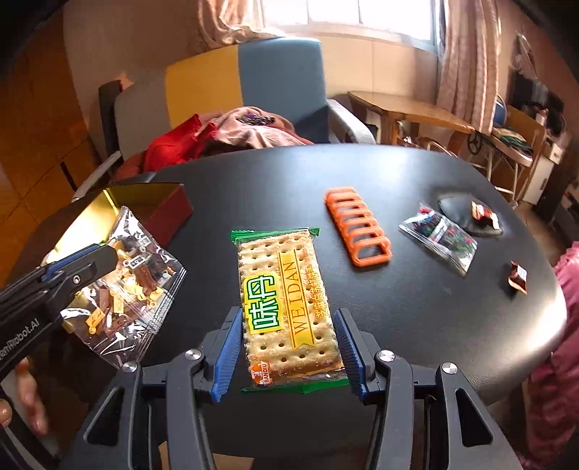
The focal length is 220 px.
Input: If you stretched a string from the point at (127, 149) straight to the point at (221, 134), how long would it be?
A: 1.171 metres
B: 0.766 metres
Output: B
Input: Along the viewing direction, how far away is the point at (264, 258)?
A: 0.132 metres
B: 0.279 metres
C: 0.063 metres
D: 0.588 metres
Output: A
Input: Please report the distance between the lens and the point at (127, 149).
A: 0.211 metres
B: 0.891 metres
C: 0.103 metres
D: 0.434 metres
Output: B
Input: Which one's nearer, the point at (249, 85) or the point at (270, 205)?
A: the point at (249, 85)
B: the point at (270, 205)
Output: B
Input: Could you figure out which of the point at (238, 312) and the point at (229, 302) is farther away?
A: the point at (229, 302)
B: the point at (238, 312)
Output: A
